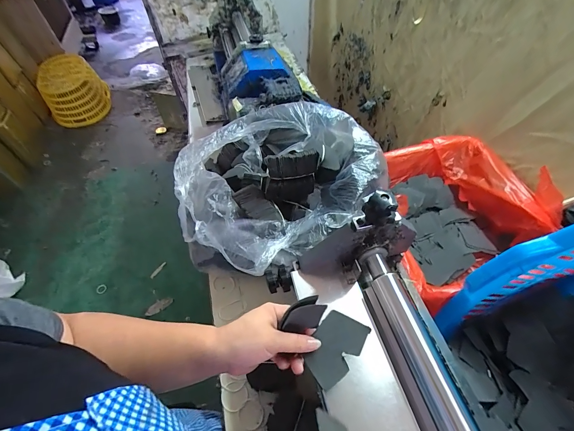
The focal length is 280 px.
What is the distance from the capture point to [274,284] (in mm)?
473

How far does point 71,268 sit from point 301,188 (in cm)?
137.6

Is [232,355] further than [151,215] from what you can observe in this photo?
No

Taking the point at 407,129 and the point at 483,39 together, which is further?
the point at 407,129

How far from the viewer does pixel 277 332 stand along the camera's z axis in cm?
32.2

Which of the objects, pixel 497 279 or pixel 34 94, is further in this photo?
pixel 34 94

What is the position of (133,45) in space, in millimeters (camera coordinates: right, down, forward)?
(-979, -1087, 1791)

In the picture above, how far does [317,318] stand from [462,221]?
19.69 inches

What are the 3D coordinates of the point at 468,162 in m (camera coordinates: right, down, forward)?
(0.449, -0.131, 0.694)

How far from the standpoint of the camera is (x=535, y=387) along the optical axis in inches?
16.89

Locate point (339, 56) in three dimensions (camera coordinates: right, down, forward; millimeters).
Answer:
(226, -685, 1209)

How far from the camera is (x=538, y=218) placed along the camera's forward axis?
529 mm

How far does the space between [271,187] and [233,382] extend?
1.217ft

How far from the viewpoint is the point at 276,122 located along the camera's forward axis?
601 millimetres

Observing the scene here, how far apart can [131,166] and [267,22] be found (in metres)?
1.117

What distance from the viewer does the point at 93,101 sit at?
1.647 metres

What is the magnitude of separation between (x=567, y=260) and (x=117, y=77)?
8.000ft

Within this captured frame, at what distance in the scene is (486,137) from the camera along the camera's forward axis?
2.167 feet

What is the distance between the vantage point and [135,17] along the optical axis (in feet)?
5.871

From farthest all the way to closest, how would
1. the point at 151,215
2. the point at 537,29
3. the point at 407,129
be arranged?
the point at 151,215 > the point at 407,129 > the point at 537,29

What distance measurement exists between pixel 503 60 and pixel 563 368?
1.880ft

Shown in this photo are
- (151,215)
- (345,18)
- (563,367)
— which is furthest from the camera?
(151,215)

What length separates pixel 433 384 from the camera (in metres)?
0.386
